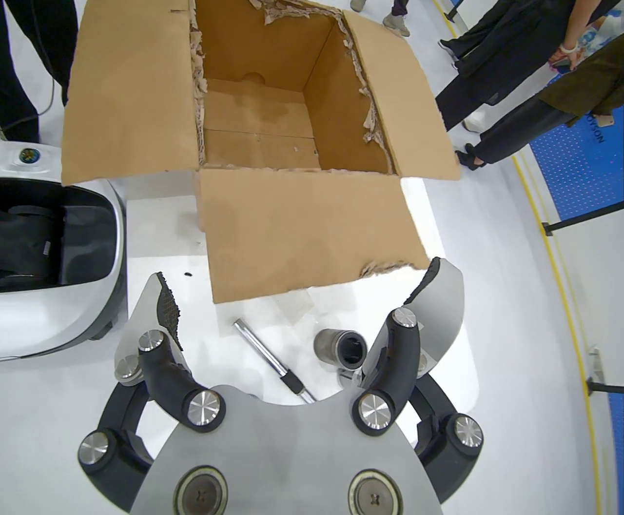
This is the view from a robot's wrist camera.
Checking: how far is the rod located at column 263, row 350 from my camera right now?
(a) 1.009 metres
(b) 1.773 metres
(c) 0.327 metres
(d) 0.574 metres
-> c
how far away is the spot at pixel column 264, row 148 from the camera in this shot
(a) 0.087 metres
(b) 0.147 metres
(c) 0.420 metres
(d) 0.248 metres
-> c
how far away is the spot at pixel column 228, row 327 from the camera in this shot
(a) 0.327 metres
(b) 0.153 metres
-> a
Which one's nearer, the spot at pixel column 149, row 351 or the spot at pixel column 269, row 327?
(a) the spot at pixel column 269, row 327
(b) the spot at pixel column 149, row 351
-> b
